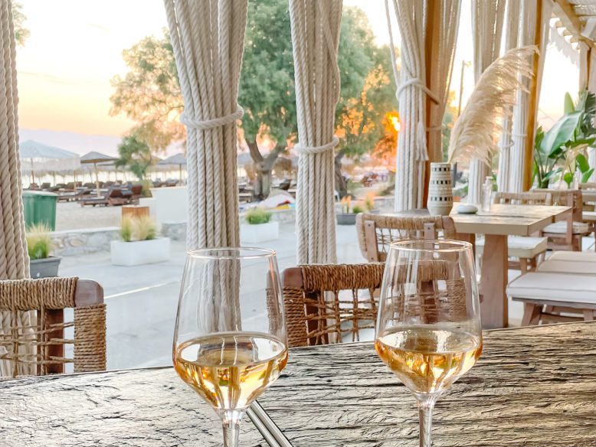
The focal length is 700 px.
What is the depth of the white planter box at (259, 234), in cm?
323.4
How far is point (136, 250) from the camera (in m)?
2.691
